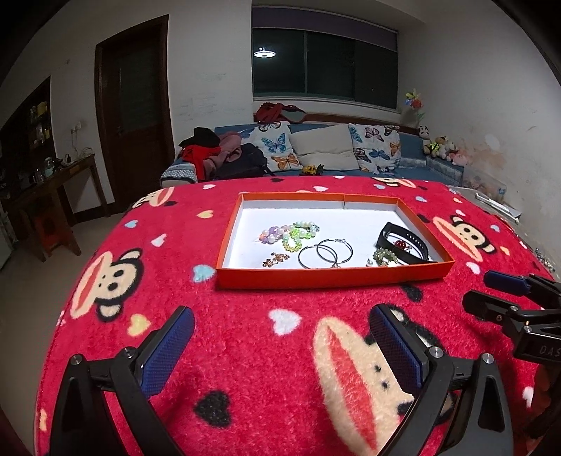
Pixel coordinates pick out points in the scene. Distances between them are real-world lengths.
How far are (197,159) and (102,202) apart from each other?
5.291ft

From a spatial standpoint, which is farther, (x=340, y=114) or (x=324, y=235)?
(x=340, y=114)

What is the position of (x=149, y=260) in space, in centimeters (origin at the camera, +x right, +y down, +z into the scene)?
(-18.9, 2.4, 26.9)

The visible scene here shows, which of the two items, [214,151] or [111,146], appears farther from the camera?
[111,146]

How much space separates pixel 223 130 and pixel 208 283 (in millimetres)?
1778

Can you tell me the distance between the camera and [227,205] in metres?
0.401

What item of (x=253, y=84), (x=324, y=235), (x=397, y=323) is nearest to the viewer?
(x=397, y=323)

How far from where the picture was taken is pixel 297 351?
170mm

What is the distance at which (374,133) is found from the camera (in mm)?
1699

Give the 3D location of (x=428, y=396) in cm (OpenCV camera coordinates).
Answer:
(4.5, 4.6, 4.1)

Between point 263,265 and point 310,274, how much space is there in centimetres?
6.7

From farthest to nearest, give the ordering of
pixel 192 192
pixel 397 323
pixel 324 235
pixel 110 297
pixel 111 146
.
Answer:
1. pixel 111 146
2. pixel 192 192
3. pixel 324 235
4. pixel 110 297
5. pixel 397 323

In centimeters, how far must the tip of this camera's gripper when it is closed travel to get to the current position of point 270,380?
7.7

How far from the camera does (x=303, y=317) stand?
7.88 inches

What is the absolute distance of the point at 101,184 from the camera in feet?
5.645

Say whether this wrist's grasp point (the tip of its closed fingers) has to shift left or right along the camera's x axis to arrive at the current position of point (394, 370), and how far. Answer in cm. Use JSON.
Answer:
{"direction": "right", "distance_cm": 5.1}

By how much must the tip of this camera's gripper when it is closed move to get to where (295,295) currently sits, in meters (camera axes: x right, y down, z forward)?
(0.015, 0.019, 0.094)

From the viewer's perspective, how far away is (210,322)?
194 millimetres

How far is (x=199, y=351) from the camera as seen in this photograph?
0.167m

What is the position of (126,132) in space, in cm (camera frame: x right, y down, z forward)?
(-166.3, -119.7, 164.1)

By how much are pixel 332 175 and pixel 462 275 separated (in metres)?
1.462

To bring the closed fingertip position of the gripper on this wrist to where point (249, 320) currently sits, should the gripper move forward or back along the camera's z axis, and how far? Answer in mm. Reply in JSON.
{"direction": "forward", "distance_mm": 67}

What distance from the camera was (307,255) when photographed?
0.273 m

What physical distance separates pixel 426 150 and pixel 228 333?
2581mm

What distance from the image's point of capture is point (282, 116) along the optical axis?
1.718 m

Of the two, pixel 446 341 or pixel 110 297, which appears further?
pixel 110 297

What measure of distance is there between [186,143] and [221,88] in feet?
2.403
